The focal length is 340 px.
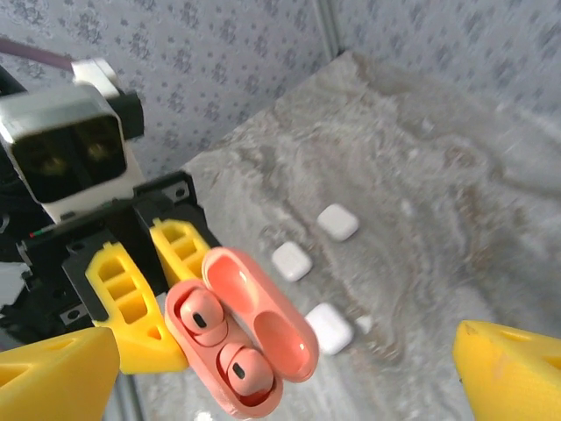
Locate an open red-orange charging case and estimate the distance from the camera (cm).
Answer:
(241,342), 13.2 cm

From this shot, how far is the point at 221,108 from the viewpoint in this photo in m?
0.809

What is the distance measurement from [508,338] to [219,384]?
0.093m

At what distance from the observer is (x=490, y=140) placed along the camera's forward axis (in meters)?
0.516

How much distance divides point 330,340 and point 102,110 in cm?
34.5

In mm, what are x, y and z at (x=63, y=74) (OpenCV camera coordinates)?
(-393, -245, 610)

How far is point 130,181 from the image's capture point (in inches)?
7.70

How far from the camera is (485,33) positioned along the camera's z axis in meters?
0.532

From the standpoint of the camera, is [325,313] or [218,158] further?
[218,158]

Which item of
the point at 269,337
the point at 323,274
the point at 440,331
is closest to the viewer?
the point at 269,337

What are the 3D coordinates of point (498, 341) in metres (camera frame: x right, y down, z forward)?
(0.049, 0.030, 0.077)

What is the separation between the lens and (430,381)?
35.3 centimetres

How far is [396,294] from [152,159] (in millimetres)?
613

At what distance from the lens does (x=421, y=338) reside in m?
0.381

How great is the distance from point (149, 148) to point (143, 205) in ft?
2.113

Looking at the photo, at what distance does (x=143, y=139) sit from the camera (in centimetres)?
75.1

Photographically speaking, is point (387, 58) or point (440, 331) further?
point (387, 58)

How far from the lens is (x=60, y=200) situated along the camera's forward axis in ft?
0.513
